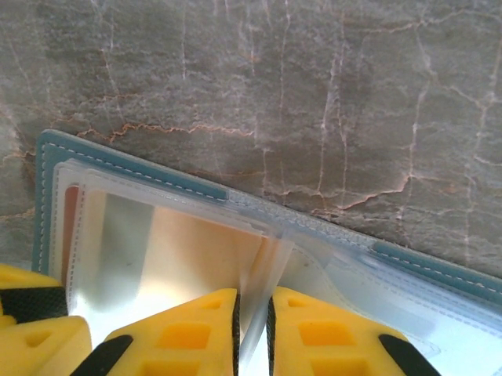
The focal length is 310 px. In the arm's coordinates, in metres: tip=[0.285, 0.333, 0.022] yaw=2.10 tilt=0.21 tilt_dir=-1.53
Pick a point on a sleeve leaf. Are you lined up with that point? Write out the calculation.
Sleeve leaf: at (263, 266)
Going straight down, the gripper lands at: (255, 300)
Gap right in the image ~ 0.002 m
Gap up in the image ~ 0.012 m
Image right, in the arm's axes = (cos(yaw), sin(yaw)) = (cos(2.10), sin(2.10)) = (-0.505, 0.863)
Image up, in the arm's axes = (-sin(yaw), cos(yaw)) = (-0.863, -0.505)
Move = gap right * image right + gap up * image up = 0.002 * (-0.505, 0.863) + 0.012 * (-0.863, -0.505) = (-0.011, -0.004) m
Goal = tip + move = (0.285, 0.333) + (-0.011, -0.004) = (0.274, 0.329) m
Length of the move = sqrt((-0.011)**2 + (-0.004)**2) = 0.012 m
Lined up (within 0.02 m)? 0.012 < 0.02, so yes
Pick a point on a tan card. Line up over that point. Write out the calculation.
Tan card: at (188, 251)
Going straight down, the gripper lands at: (255, 300)
Gap right in the image ~ -0.020 m
Gap up in the image ~ 0.015 m
Image right, in the arm's axes = (cos(yaw), sin(yaw)) = (cos(2.10), sin(2.10)) = (-0.505, 0.863)
Image up, in the arm's axes = (-sin(yaw), cos(yaw)) = (-0.863, -0.505)
Move = gap right * image right + gap up * image up = -0.020 * (-0.505, 0.863) + 0.015 * (-0.863, -0.505) = (-0.003, -0.025) m
Goal = tip + move = (0.285, 0.333) + (-0.003, -0.025) = (0.282, 0.308) m
Length of the move = sqrt((-0.003)**2 + (-0.025)**2) = 0.025 m
Lined up already (within 0.02 m)? 0.025 >= 0.02, so no
